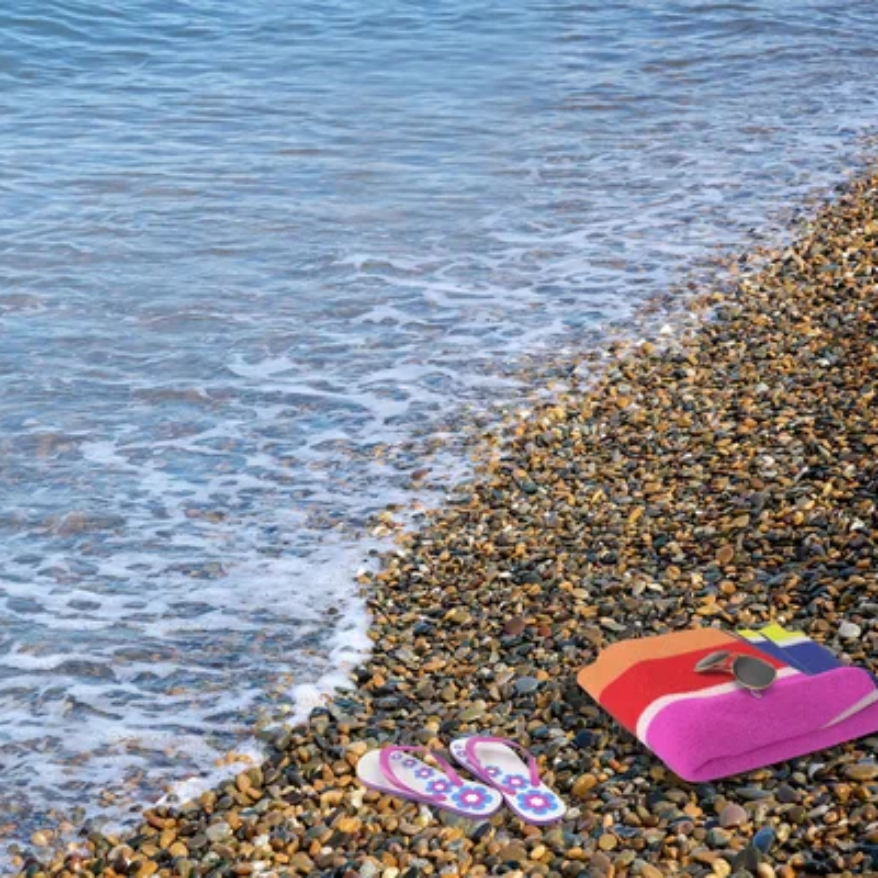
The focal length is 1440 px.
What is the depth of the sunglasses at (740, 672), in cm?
421.9
